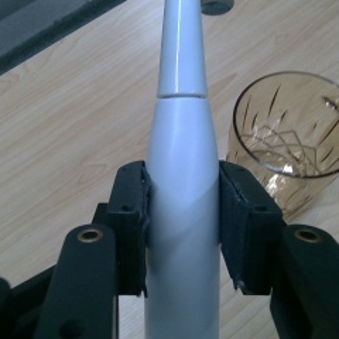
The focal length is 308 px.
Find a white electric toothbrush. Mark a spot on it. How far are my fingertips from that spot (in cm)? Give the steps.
Where the fingertips would meet: at (175, 189), depth ≈ 11.4 cm
White electric toothbrush: at (183, 191), depth ≈ 9.1 cm
Forward = object depth - fingertip depth = 9.1 - 11.4 = -2.3 cm
Right of the fingertips ≈ 0.0 cm
Down from the fingertips ≈ -0.1 cm
Straight-line distance = √(forward² + right² + down²) = √((-2.3)² + 0.0² + (-0.1)²) = 2.3 cm
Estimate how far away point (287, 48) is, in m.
0.337
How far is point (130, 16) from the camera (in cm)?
38.9
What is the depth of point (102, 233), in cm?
7.2
